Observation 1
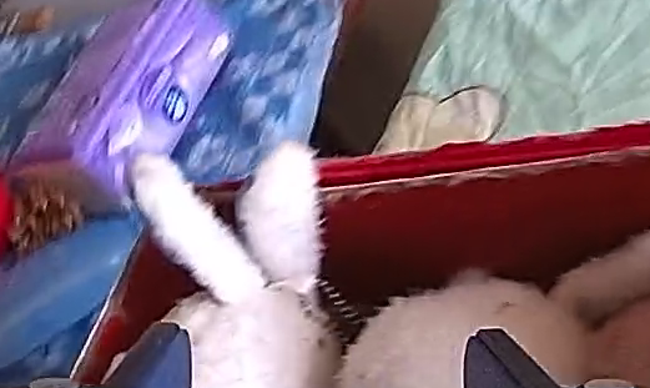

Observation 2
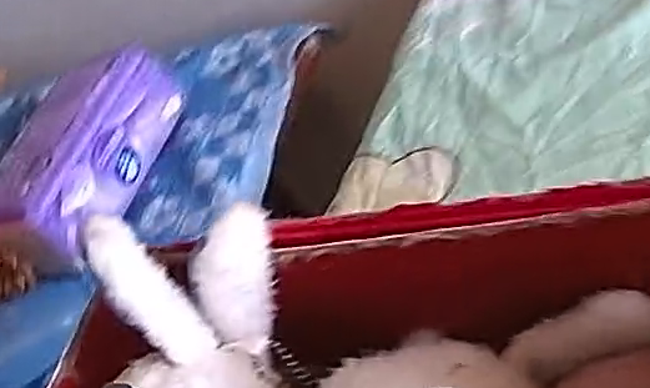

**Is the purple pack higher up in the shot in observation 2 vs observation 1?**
no

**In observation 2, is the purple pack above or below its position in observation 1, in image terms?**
below

